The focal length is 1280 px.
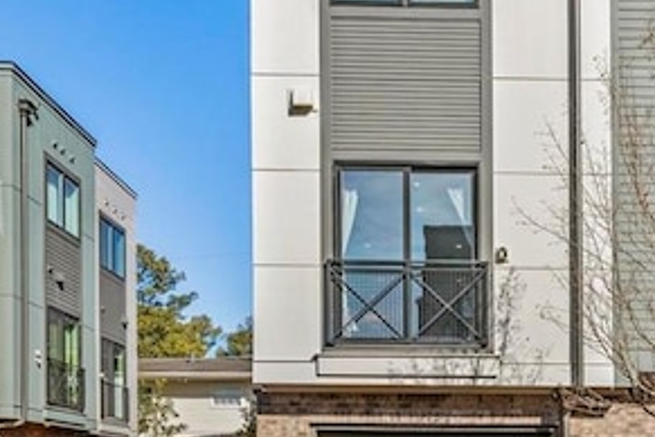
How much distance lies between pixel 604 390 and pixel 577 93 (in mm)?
3234

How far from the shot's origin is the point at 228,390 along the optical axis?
126ft

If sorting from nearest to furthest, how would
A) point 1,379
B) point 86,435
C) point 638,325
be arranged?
point 638,325 < point 1,379 < point 86,435

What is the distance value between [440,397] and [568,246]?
2.17m

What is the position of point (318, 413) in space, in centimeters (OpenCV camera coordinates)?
(-9, 211, 1405)

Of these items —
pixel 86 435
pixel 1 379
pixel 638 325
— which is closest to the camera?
pixel 638 325

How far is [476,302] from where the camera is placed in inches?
540

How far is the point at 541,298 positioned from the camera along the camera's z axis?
1362 cm

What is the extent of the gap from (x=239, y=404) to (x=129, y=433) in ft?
16.5

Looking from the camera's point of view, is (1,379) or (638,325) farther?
(1,379)

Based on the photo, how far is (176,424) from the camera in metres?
37.7

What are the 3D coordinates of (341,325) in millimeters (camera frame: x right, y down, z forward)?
(152, 1136, 13724)

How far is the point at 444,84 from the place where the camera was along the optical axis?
545 inches

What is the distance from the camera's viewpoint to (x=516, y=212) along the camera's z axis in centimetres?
1368

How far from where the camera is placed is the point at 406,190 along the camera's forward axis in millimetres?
13827

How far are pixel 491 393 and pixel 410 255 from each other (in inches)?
68.7

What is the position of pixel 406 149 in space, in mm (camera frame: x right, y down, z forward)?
(854, -744, 13828)

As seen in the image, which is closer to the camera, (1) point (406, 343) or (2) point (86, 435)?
(1) point (406, 343)

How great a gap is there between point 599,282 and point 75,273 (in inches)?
732

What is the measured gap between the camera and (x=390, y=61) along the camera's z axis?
45.5ft

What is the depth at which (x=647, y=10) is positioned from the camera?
13.7 metres

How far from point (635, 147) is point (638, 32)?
5.84 feet

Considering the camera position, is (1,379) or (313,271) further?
(1,379)
